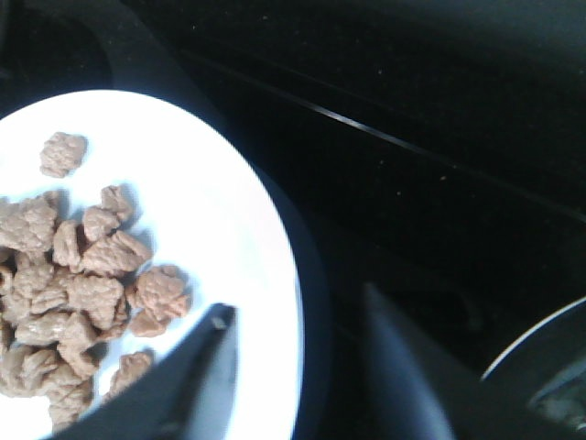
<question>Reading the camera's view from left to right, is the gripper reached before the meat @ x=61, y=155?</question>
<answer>no</answer>
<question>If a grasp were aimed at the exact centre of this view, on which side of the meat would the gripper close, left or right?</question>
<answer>right</answer>
